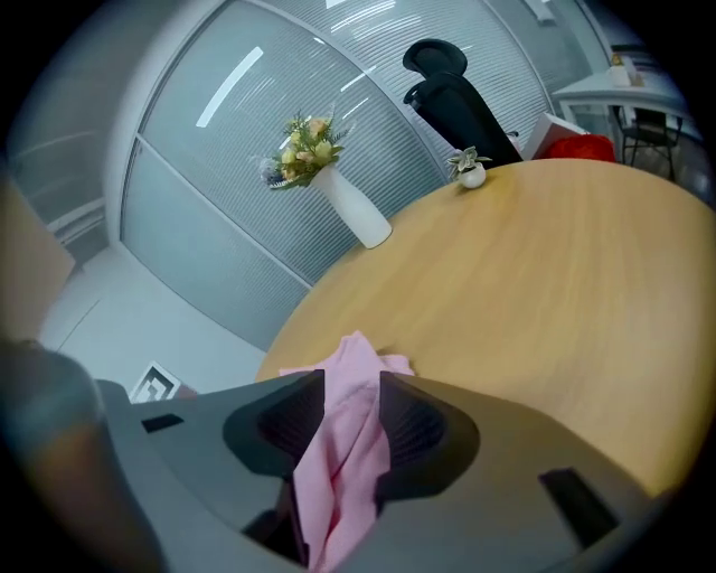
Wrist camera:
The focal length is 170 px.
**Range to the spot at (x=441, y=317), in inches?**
Looks like 7.4 inches.

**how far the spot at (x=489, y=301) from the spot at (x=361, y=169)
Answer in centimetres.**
About 87.2 centimetres.

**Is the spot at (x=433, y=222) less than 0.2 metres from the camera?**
nope

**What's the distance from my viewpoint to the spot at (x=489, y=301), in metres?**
Roughly 0.154 metres.

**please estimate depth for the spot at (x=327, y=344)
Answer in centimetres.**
The spot at (x=327, y=344) sits about 31.5 centimetres away.

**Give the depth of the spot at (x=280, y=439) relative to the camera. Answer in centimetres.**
The camera is 5.6 centimetres from the spot at (x=280, y=439).

